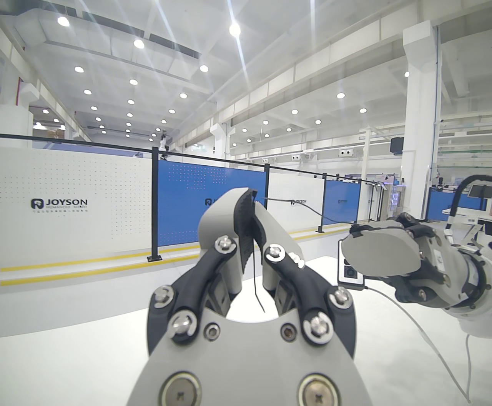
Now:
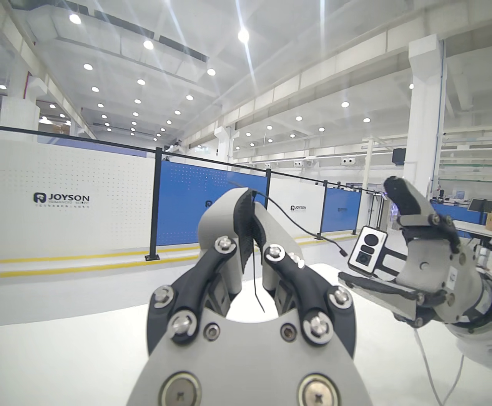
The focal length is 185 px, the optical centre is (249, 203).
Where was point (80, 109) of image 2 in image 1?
[74, 113]
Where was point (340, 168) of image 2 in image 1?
[338, 160]
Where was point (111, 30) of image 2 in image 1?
[100, 31]
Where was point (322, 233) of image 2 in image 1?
[323, 226]
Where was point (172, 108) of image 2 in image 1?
[166, 107]
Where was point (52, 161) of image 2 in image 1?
[48, 166]
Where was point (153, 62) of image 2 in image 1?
[144, 61]
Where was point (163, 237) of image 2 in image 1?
[164, 237]
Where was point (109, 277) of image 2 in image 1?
[112, 280]
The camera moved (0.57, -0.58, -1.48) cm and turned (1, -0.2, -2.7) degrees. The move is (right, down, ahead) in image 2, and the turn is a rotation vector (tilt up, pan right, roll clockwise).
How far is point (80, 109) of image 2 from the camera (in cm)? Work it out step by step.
In image 1: (74, 113)
Lens distortion: too large to triangulate
Depth ≈ 591.6 cm
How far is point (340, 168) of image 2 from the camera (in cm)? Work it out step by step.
In image 1: (338, 160)
Lens distortion: small
Corrected for the turn = (338, 160) rotated by (-1, 0.2, 2.7) degrees = (340, 168)
Shift in x = 340 - 340 = 0 px, too small to triangulate
Depth ≈ 693.0 cm
